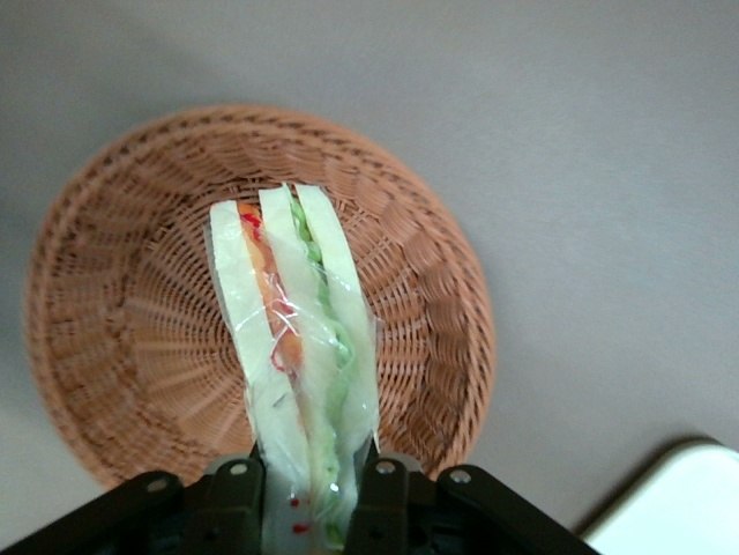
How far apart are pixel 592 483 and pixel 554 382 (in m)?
0.09

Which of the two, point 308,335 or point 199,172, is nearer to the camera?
point 308,335

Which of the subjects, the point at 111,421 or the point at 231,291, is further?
the point at 111,421

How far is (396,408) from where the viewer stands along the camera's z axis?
318 millimetres

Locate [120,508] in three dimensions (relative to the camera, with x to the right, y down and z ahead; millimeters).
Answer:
(-56, 50, 98)

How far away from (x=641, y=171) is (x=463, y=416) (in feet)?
0.62

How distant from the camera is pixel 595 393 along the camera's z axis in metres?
0.32

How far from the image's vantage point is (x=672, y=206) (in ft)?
0.93

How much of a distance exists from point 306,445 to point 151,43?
0.28 meters

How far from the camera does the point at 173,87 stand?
0.29 metres

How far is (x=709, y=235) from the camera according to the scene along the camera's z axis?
0.938 feet

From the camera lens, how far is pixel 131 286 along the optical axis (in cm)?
31.2

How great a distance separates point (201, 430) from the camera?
334 millimetres

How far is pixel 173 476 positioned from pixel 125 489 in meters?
0.01

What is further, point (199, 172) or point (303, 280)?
point (199, 172)

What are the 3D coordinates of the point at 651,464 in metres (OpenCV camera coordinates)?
(0.207, 0.134, 0.330)

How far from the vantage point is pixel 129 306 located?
1.034 feet
